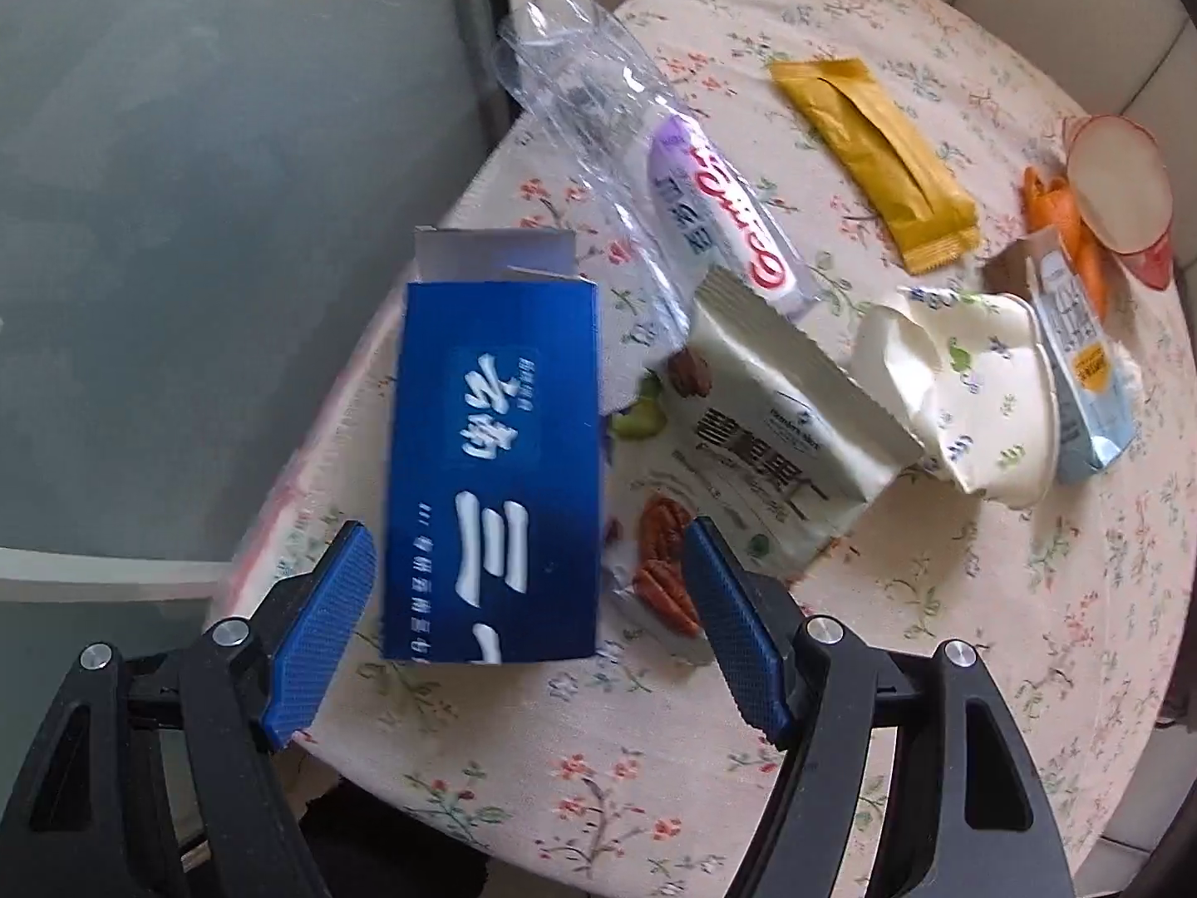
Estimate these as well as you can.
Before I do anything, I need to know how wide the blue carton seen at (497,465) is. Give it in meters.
Edge to edge, the blue carton seen at (497,465) spans 0.054 meters.
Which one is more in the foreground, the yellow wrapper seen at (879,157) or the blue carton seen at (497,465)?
The nearer to the camera, of the yellow wrapper seen at (879,157) and the blue carton seen at (497,465), is the blue carton.
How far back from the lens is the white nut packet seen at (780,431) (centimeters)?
From where the picture was taken, the white nut packet seen at (780,431) is about 11.5 centimeters away.
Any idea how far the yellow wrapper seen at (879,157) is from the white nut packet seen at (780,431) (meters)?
The real-world distance between the yellow wrapper seen at (879,157) and the white nut packet seen at (780,431) is approximately 0.171 meters.
